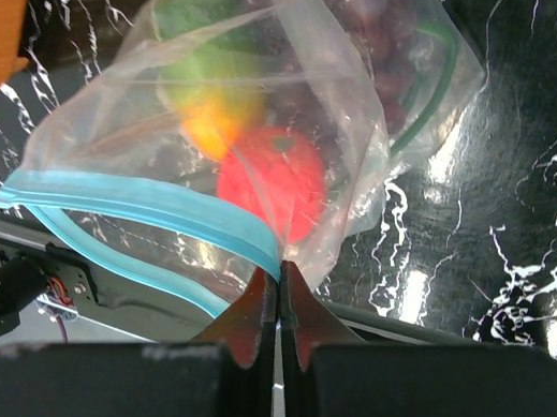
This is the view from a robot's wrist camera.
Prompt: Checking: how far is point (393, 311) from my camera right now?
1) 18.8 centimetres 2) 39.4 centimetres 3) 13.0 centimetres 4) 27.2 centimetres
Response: 2) 39.4 centimetres

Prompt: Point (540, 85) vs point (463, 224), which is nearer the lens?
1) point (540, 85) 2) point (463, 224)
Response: 1) point (540, 85)

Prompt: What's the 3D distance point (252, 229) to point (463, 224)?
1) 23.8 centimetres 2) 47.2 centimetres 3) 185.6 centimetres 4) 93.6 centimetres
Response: 1) 23.8 centimetres

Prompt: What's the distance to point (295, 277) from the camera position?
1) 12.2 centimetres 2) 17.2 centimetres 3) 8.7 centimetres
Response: 1) 12.2 centimetres

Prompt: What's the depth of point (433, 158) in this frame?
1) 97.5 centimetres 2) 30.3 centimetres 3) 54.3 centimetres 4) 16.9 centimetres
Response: 2) 30.3 centimetres

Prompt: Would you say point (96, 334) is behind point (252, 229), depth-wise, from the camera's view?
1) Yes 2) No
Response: 1) Yes

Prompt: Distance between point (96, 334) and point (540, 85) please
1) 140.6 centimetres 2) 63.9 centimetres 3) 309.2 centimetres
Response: 2) 63.9 centimetres

